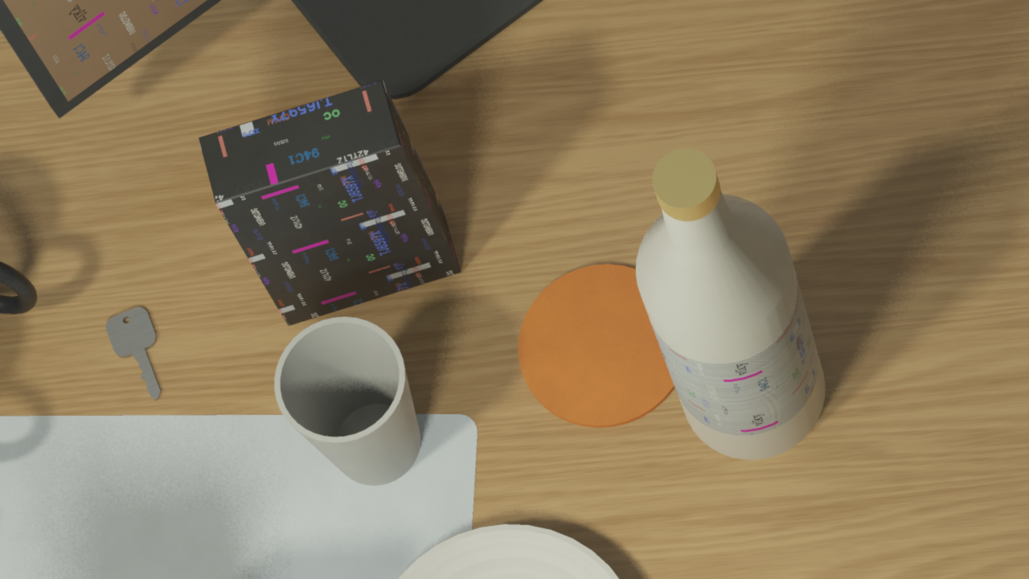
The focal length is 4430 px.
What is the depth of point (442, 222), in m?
2.36
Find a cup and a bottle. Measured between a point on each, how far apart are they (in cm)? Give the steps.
Cup: at (350, 398), depth ≈ 235.1 cm
Bottle: at (728, 314), depth ≈ 214.0 cm
Offset across the image ≈ 19.6 cm
Depth offset = 235.1 - 214.0 = 21.1 cm
Straight-line distance = √(offset across the image² + depth offset²) = √(19.6² + 21.1²) = 28.8 cm
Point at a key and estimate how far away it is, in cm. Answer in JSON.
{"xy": [135, 342], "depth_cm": 239.9}
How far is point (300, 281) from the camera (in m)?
2.34
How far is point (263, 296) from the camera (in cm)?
240.0
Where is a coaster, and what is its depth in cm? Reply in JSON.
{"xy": [593, 349], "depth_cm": 235.5}
